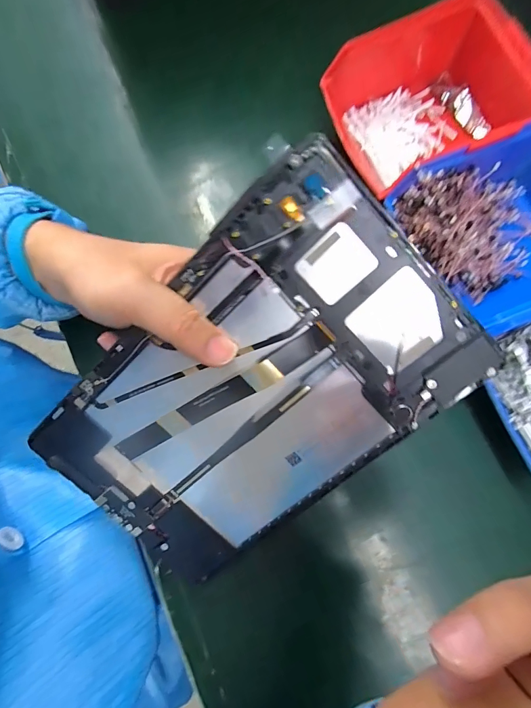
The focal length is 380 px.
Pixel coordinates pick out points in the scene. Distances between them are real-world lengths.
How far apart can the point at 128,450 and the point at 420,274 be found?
7.74 inches

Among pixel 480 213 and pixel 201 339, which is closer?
pixel 201 339

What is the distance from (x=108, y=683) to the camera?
0.248 m

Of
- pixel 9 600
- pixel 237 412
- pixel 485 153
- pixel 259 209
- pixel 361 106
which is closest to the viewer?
pixel 259 209

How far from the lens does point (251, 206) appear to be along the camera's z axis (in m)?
0.190

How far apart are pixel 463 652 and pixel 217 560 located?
0.252m

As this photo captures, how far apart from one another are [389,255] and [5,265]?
0.233 m

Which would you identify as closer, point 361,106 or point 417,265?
point 417,265

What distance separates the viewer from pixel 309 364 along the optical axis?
20.9cm

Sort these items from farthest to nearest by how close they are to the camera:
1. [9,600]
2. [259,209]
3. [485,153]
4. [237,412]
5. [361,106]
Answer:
[361,106]
[485,153]
[9,600]
[237,412]
[259,209]

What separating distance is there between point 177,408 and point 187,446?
0.084 feet

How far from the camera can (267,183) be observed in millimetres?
187

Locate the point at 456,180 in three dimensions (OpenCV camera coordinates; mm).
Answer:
(138, -125, 282)

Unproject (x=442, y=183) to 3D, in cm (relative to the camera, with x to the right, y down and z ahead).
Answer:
(12.4, -12.0, 27.5)

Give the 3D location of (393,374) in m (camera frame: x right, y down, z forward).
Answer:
(0.070, 0.011, 0.210)

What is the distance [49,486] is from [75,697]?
0.146m

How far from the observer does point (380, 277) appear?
0.196 m

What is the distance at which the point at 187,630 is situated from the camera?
286 millimetres

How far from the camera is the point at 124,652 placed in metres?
0.270

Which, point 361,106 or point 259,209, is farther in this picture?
point 361,106

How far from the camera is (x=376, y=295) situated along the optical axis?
0.649ft

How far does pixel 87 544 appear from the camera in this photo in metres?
0.315

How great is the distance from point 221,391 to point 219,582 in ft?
0.617
